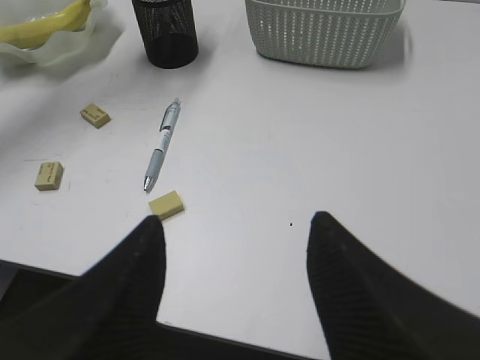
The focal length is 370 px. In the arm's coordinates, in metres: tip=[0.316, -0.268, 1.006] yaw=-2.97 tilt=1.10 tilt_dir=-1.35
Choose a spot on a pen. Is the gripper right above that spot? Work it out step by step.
Pen: at (163, 142)
Going straight down, the gripper lands: below the picture
Offset right in the picture ≈ -0.099 m
Offset up in the picture ≈ 0.230 m
Picture right, in the arm's axes = (cos(yaw), sin(yaw)) = (cos(-2.97), sin(-2.97)) = (-0.985, -0.171)
Picture up, in the arm's axes = (-sin(yaw), cos(yaw)) = (0.171, -0.985)
Move = offset right × picture right + offset up × picture up = -0.099 × (-0.985, -0.171) + 0.230 × (0.171, -0.985) = (0.137, -0.210) m
Goal = tip + move = (0.316, -0.268) + (0.137, -0.210) = (0.453, -0.478) m
Distance to move = √(0.137² + (-0.210)²) = 0.251 m
Lined up (within 0.02 m)? 0.251 ≥ 0.02, so no
